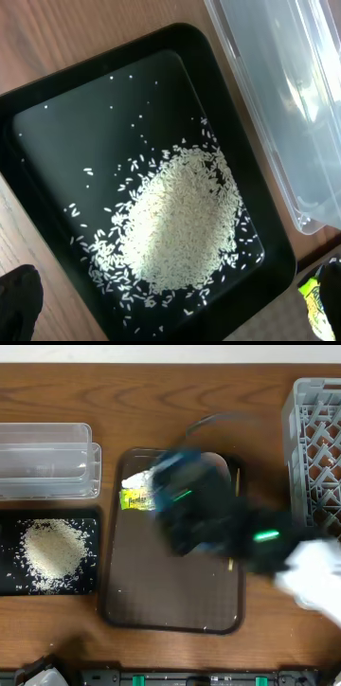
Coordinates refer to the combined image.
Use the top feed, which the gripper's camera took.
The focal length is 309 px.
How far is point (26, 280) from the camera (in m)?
0.087
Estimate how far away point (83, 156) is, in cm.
25.7
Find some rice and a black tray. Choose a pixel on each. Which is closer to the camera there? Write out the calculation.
Rice: pixel (176, 223), depth ≈ 29.4 cm
Black tray: pixel (73, 133), depth ≈ 25.2 cm
Compare the depths: 25.2 < 29.4
Closer to the camera: black tray
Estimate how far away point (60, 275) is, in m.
0.259
